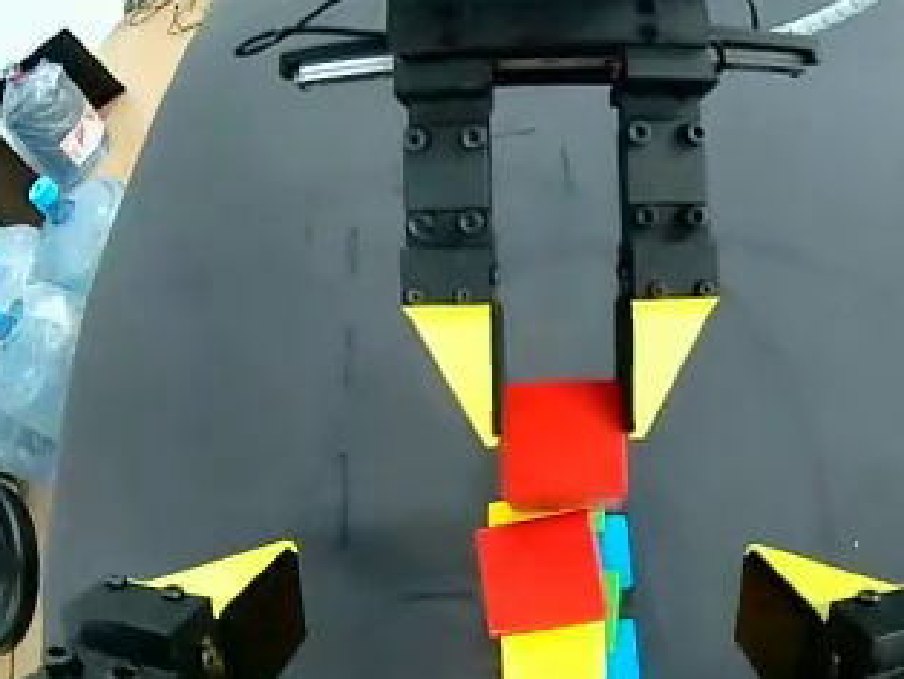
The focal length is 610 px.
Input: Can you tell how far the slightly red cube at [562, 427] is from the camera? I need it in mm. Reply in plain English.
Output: The z-distance from the camera to the slightly red cube at [562, 427] is 154 mm.
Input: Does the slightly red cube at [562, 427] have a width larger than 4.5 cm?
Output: no
